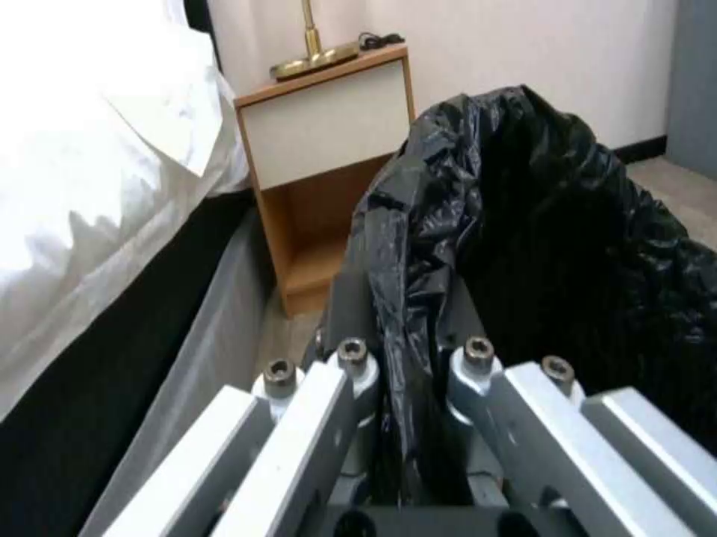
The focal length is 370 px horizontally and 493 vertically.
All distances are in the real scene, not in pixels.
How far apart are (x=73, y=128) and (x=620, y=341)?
0.551 meters

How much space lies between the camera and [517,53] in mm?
1081

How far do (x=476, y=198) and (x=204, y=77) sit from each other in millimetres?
533

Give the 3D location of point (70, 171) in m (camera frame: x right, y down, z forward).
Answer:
(-0.314, -0.077, 0.394)

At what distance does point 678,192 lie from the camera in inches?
39.65

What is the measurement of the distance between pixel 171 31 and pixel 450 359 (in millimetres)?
654

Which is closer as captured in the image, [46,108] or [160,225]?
[46,108]

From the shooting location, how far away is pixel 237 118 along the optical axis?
31.78 inches

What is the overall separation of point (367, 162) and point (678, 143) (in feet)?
3.098

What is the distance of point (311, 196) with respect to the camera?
1.187 meters

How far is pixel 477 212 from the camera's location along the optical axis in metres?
0.137

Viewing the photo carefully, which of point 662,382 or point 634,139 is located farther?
point 634,139

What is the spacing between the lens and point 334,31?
3.438ft

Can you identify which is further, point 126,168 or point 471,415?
point 126,168

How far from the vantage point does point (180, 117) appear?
538mm

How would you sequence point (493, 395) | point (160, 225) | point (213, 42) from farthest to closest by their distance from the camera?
point (213, 42), point (160, 225), point (493, 395)

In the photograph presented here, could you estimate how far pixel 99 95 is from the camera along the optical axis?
1.581 feet

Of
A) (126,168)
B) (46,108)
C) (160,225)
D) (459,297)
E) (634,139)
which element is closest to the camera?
(459,297)

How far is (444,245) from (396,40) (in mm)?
971

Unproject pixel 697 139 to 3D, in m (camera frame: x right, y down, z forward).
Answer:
(0.960, -0.267, 1.025)

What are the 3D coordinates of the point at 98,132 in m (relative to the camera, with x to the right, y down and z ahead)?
(-0.327, -0.126, 0.456)

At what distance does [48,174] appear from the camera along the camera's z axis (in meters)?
0.367

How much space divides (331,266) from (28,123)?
2.252 ft
